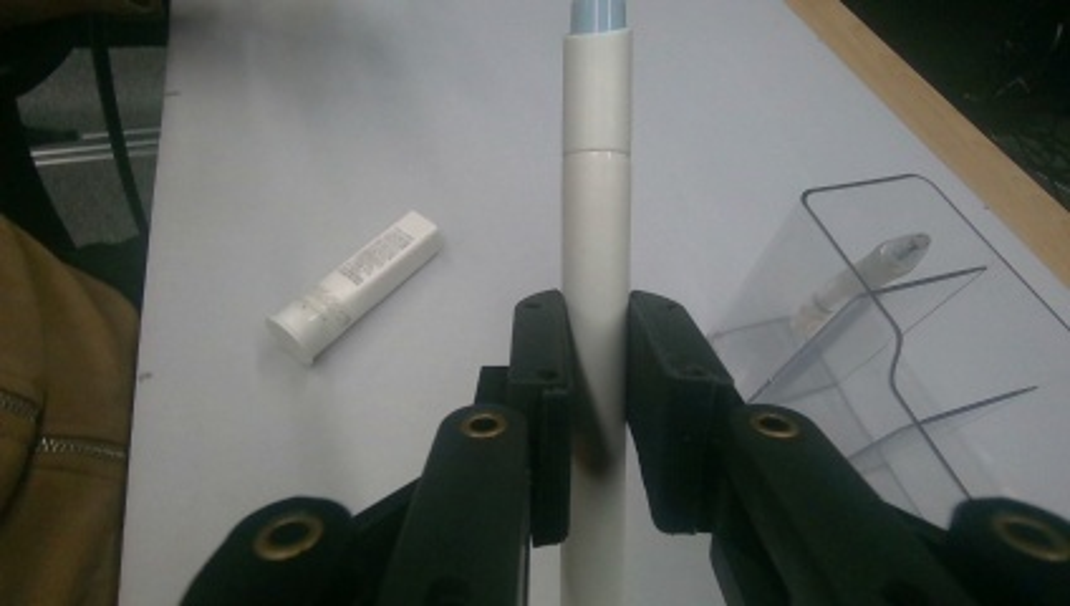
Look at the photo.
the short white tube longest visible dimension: 88mm
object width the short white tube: 23mm
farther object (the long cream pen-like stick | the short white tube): the short white tube
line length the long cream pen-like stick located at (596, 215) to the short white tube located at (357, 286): 178mm
